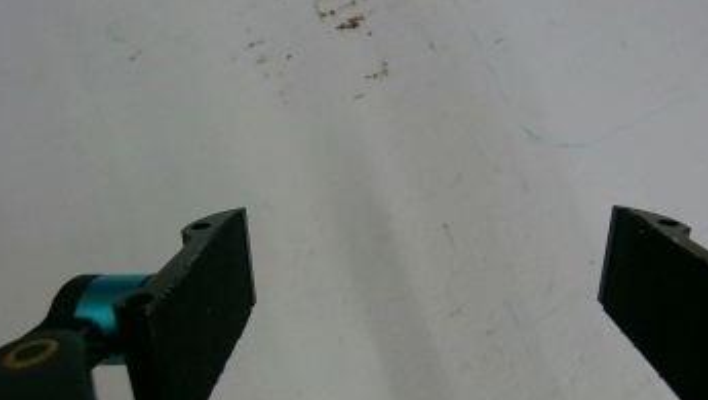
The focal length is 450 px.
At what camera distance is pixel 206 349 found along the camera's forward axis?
0.261 feet

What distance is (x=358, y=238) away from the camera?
0.764ft

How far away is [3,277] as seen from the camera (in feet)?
0.752

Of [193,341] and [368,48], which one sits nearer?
[193,341]

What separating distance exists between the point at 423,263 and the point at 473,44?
0.420 ft

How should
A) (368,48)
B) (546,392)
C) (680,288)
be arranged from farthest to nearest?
(368,48) > (546,392) > (680,288)

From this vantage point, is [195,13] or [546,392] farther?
[195,13]

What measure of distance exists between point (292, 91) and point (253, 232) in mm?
79

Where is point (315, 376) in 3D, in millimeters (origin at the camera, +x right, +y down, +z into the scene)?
(-19, 88, 222)

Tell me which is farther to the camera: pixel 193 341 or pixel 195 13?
pixel 195 13

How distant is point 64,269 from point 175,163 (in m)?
0.076

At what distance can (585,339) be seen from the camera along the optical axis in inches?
8.87

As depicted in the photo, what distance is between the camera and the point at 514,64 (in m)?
0.250

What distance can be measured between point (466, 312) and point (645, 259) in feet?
0.488

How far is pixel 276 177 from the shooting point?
238mm

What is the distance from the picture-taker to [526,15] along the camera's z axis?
0.837ft

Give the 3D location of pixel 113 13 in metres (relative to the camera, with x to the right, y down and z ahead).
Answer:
(-0.132, -0.103, 0.253)

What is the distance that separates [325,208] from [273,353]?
0.078m

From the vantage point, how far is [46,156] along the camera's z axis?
239 mm

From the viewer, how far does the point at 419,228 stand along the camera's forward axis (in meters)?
0.234

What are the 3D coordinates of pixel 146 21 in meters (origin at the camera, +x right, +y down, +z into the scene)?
(-0.114, -0.099, 0.252)

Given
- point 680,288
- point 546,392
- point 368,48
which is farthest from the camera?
point 368,48

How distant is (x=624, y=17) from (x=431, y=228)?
174 millimetres
